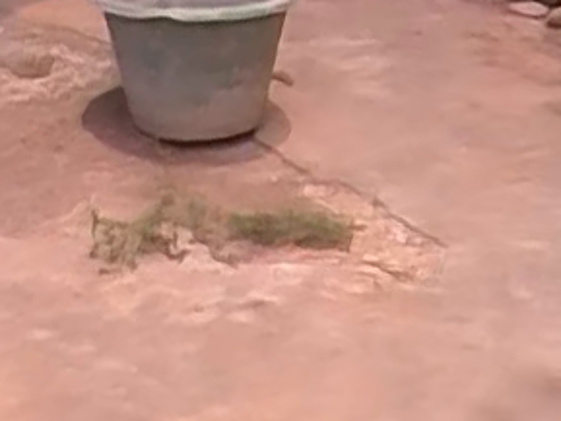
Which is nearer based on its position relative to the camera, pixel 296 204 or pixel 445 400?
pixel 445 400

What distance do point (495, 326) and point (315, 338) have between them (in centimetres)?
19.0

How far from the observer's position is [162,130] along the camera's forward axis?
1.401m

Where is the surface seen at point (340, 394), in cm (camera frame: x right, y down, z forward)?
(5.5, 17.2, 102.9)

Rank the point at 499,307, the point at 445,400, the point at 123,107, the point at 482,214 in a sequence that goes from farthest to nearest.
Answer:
1. the point at 123,107
2. the point at 482,214
3. the point at 499,307
4. the point at 445,400

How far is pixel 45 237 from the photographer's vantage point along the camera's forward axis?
120.0 cm

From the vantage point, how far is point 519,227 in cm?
129.3

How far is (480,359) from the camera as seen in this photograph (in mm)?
1098

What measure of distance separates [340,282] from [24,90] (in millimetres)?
572

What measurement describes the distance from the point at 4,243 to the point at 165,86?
31.2cm

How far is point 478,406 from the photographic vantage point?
40.65 inches

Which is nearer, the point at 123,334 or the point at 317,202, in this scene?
the point at 123,334

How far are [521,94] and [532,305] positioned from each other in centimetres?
54.2

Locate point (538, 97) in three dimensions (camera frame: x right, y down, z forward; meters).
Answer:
(0.382, -0.168, 1.665)

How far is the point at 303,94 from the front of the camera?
1611 millimetres

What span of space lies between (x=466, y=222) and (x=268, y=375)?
0.365 m

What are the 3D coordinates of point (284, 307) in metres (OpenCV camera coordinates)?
(0.004, 0.099, 1.123)

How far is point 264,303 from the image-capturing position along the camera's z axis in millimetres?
1123

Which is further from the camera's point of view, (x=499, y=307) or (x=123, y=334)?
(x=499, y=307)

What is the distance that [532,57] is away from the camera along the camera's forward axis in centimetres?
179.2

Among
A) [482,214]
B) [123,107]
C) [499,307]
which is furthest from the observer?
[123,107]

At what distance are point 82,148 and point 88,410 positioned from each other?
494 millimetres

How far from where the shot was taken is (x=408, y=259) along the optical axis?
1.221 metres
